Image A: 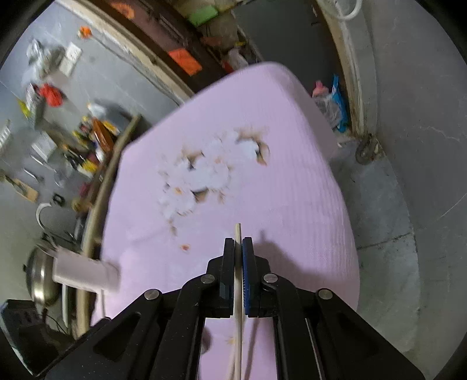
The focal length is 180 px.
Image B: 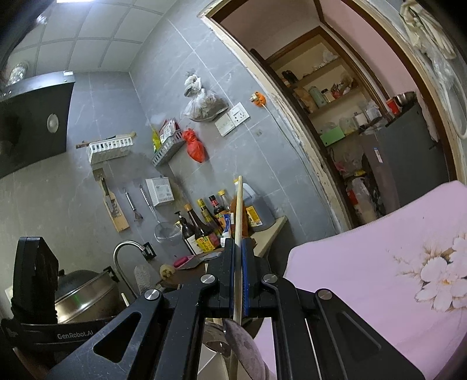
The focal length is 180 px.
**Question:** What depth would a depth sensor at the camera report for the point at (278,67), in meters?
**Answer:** 1.684 m

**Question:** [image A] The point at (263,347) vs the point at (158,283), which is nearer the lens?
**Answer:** the point at (263,347)

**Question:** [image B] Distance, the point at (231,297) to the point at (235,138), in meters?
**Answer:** 0.796 m

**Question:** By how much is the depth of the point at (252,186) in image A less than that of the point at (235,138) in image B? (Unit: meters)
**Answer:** 0.636 m

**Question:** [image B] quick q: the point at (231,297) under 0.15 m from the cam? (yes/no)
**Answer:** yes

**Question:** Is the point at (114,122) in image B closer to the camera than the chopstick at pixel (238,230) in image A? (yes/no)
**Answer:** no

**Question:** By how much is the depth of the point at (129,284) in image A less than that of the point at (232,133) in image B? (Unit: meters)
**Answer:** 0.584 m

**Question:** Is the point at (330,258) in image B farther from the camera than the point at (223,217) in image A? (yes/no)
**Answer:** yes

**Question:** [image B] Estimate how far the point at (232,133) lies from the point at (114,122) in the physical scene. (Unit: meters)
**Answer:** 0.782 m

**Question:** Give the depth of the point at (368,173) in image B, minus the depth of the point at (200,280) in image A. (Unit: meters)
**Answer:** 1.226 m

